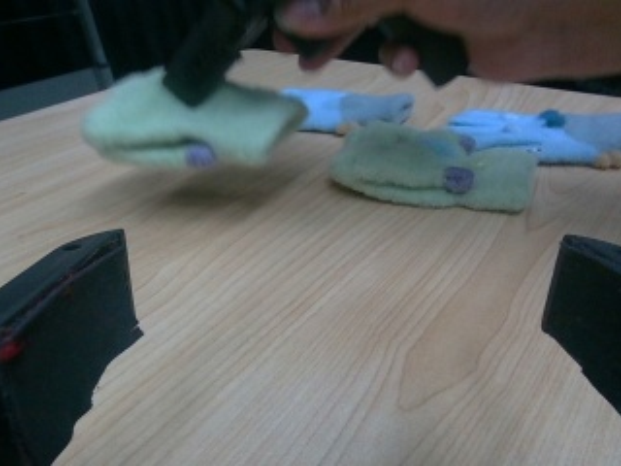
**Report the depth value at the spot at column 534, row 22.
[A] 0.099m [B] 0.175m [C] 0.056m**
B

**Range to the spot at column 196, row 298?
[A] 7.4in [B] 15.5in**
A

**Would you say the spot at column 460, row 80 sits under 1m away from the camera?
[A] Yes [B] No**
A

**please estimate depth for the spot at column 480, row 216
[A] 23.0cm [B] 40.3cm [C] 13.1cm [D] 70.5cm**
A

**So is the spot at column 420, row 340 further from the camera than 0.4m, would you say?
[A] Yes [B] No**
B

